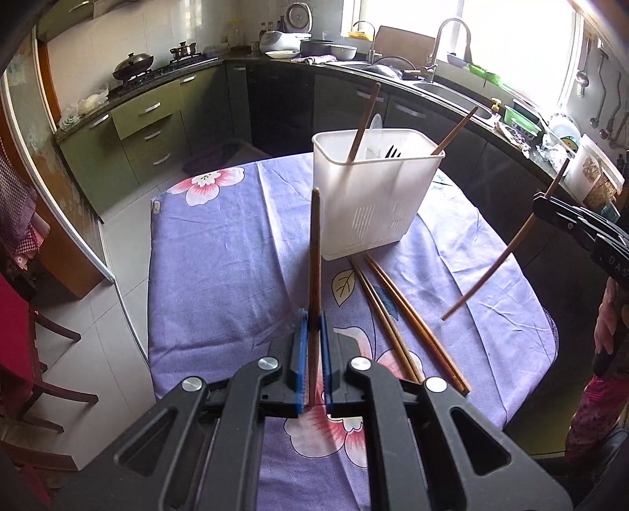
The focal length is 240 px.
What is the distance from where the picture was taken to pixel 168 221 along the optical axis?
1.184 ft

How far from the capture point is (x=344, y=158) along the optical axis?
9.88 inches

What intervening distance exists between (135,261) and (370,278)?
138.3 centimetres

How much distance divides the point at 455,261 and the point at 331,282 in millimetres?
203

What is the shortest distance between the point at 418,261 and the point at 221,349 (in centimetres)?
28.8

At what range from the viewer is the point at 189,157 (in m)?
1.583

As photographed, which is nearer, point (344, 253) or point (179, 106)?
point (344, 253)

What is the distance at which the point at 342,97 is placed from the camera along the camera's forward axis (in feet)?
2.923

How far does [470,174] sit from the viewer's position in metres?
0.696

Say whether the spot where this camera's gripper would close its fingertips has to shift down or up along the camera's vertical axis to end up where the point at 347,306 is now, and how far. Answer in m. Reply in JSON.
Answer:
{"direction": "down", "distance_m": 0.024}

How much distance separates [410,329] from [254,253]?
0.752ft

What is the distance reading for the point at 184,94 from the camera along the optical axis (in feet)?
3.861

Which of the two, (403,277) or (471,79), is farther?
(471,79)

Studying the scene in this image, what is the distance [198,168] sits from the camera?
1608 mm

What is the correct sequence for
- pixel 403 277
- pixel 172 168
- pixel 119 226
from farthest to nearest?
pixel 172 168
pixel 119 226
pixel 403 277

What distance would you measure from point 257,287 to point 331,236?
113 mm

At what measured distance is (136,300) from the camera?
100.2cm

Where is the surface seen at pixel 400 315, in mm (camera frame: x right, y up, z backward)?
(109, -71, -282)

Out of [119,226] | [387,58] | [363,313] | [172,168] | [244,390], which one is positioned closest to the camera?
[244,390]

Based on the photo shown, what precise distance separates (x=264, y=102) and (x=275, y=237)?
1.330m

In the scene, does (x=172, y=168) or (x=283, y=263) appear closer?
(x=283, y=263)

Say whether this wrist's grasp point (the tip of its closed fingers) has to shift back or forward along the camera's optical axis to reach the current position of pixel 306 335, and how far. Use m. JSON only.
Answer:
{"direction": "back", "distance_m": 0.032}

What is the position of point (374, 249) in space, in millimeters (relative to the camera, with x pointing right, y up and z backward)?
(89, 12, -339)

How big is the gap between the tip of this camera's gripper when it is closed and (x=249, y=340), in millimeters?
157

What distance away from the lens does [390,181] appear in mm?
228

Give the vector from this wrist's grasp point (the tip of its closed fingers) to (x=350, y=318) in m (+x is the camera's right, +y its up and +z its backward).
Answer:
(0.045, -0.037, -0.148)

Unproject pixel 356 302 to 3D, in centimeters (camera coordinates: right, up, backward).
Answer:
(5.4, -5.5, -29.1)
